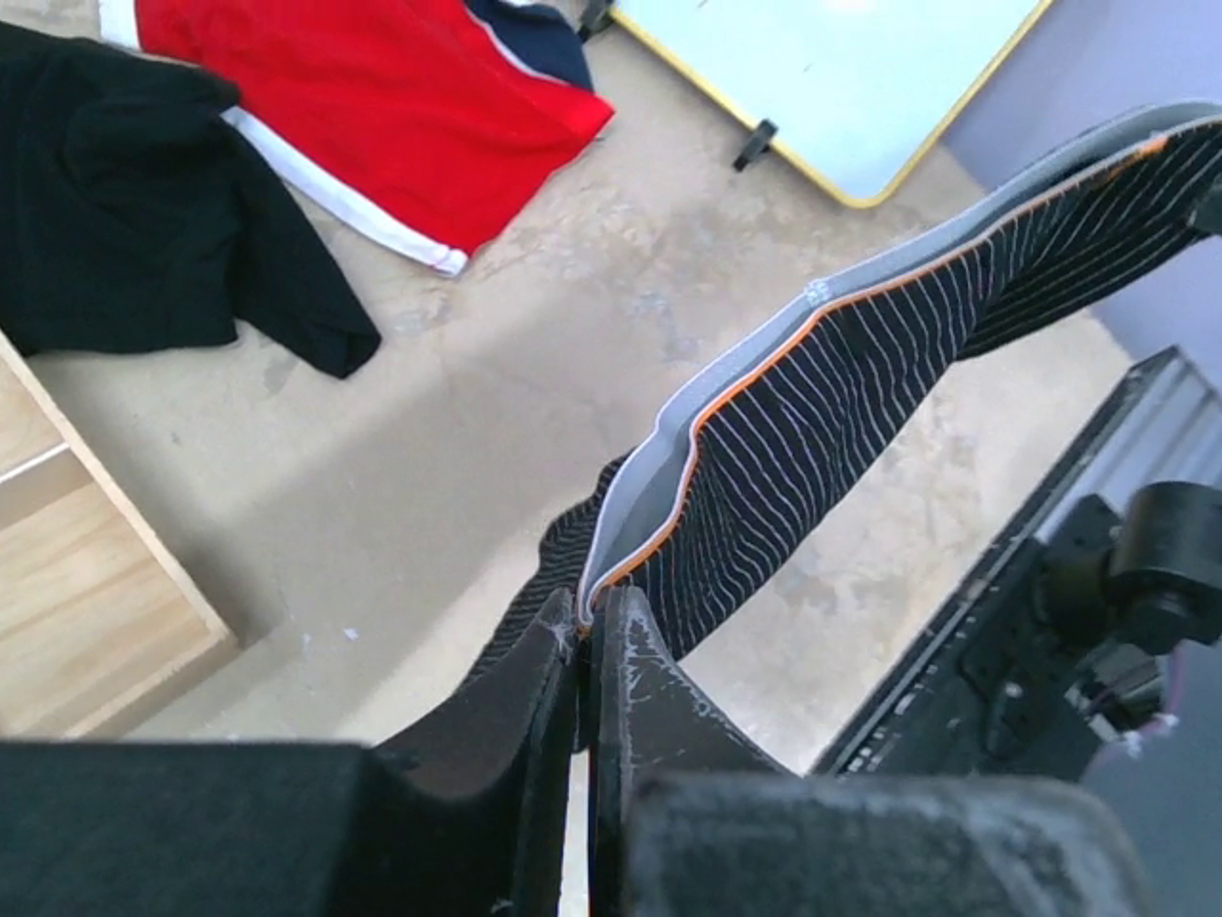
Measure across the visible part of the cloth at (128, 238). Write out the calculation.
Actual size: about 16.1 cm
Edge pixels: (99, 350), (175, 66)
Size in the image = sqrt((175 - 99)^2 + (350 - 66)^2) = 294 px
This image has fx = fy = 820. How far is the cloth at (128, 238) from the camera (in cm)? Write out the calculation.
Distance = focal length * actual size / size in the image = 820 * 16.1 / 294 = 44.9 cm
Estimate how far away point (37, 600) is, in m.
0.377
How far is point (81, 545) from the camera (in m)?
0.390
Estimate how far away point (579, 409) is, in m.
0.509
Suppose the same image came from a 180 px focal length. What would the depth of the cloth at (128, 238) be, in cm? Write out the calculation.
Distance = focal length * actual size / size in the image = 180 * 16.1 / 294 = 9.9 cm
